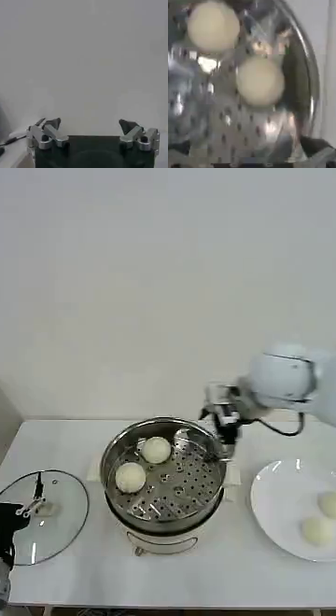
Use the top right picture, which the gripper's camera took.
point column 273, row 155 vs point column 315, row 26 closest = Point column 273, row 155.
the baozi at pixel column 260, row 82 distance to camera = 32 centimeters.
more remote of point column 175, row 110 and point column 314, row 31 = Point column 314, row 31.
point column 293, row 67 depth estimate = 36 centimeters.
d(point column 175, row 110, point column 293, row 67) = 18 centimeters.
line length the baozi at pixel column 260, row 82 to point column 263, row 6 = 11 centimeters.
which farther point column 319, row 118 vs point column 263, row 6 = Point column 319, row 118.
